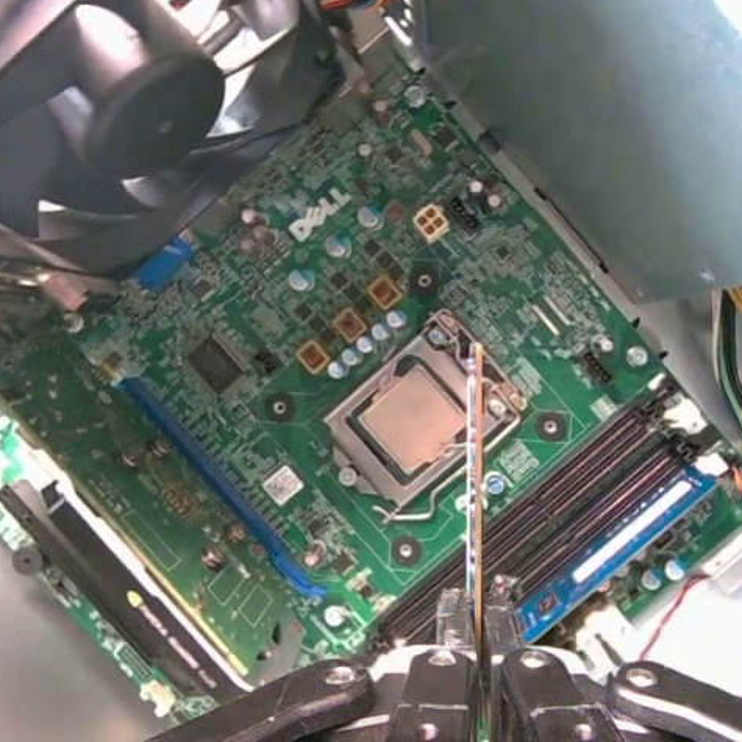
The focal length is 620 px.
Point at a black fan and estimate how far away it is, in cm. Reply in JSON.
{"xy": [138, 102], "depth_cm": 12.9}
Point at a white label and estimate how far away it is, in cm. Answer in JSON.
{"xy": [316, 214], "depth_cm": 24.0}
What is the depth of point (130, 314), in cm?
24.2
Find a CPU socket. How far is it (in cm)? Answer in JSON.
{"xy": [399, 428], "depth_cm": 23.8}
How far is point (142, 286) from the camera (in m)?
0.24
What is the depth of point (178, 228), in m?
0.19
